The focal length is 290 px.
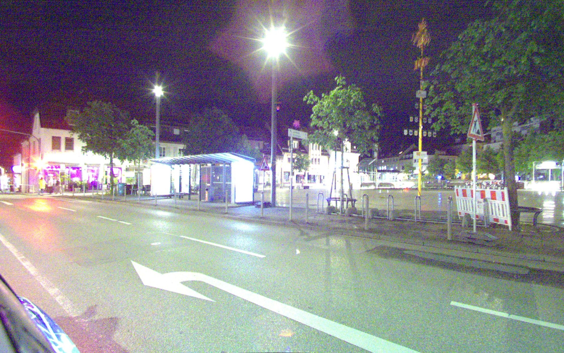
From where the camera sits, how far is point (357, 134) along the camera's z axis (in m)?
11.9

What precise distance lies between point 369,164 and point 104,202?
37.9 m

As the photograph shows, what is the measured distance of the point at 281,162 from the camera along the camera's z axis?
53.1 m

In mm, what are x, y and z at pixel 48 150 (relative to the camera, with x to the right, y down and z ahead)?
(-25362, -2741, 32487)

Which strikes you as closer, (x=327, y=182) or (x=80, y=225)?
(x=80, y=225)

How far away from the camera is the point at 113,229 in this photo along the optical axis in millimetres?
8401

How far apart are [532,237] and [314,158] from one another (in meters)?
50.8

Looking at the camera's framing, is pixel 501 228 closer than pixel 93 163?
Yes

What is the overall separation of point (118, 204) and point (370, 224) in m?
15.6

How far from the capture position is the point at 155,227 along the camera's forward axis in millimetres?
8912

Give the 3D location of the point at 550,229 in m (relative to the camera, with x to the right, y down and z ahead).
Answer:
(6.97, 1.34, 7.48)

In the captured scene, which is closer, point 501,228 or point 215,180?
point 501,228

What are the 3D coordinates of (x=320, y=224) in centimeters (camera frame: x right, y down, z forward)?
(130, 146, 896)

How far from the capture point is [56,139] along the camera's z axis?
33.1m

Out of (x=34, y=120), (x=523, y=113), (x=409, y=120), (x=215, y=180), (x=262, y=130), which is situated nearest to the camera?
(x=523, y=113)

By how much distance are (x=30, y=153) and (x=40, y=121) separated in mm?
7658

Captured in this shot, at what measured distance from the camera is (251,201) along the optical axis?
49.6 feet

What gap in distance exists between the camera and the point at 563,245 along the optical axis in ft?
19.5

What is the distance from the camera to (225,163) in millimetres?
16797

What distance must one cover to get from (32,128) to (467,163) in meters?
83.1

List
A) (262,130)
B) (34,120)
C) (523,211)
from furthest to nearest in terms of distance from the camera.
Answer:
(262,130), (34,120), (523,211)

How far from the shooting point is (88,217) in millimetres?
11428

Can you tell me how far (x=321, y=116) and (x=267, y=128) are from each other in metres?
45.7
